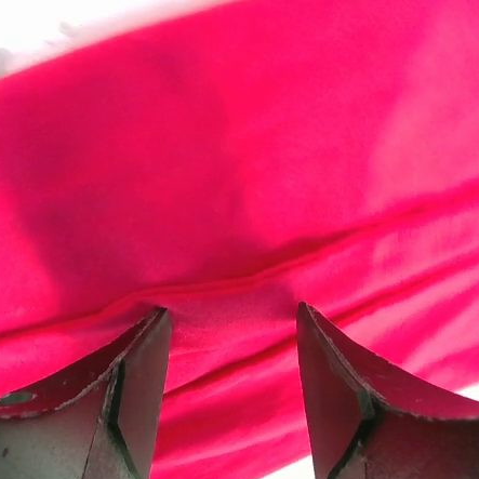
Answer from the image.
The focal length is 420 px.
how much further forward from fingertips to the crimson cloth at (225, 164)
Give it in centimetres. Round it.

Something like 2 cm.

